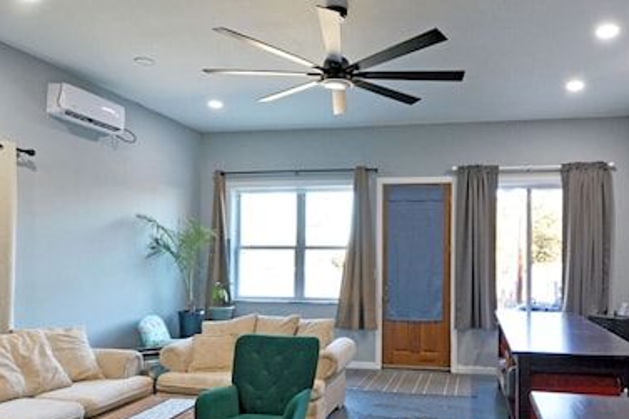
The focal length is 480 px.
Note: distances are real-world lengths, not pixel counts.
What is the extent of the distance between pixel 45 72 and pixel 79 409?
2.84 meters

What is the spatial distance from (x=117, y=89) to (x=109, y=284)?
1.92 meters

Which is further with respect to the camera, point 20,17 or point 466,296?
point 466,296

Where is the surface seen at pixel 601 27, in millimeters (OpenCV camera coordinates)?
(2014, -1278, 3164)

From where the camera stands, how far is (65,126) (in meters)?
4.79

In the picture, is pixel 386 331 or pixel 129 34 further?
pixel 386 331

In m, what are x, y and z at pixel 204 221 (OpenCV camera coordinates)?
(-1.38, 0.17, 6.73)

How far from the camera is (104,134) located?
5.17m

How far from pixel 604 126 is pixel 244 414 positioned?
4887mm

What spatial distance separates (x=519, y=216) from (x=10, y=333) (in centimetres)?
499

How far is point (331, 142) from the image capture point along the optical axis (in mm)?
6276

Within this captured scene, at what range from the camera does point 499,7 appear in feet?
9.96

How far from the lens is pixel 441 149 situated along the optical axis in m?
5.80

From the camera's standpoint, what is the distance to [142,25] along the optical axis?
3775mm

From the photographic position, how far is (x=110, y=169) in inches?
207

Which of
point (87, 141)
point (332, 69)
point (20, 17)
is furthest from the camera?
point (87, 141)

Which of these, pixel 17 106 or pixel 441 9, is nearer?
pixel 441 9

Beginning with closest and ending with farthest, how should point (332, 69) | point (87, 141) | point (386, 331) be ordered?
point (332, 69), point (87, 141), point (386, 331)

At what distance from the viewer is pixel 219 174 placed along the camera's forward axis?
6598 millimetres

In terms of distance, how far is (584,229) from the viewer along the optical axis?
5015 millimetres

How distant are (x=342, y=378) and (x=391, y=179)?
2581mm

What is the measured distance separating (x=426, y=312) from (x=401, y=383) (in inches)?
38.0

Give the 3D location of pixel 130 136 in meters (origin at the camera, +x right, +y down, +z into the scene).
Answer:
(-1.86, -0.75, 5.56)
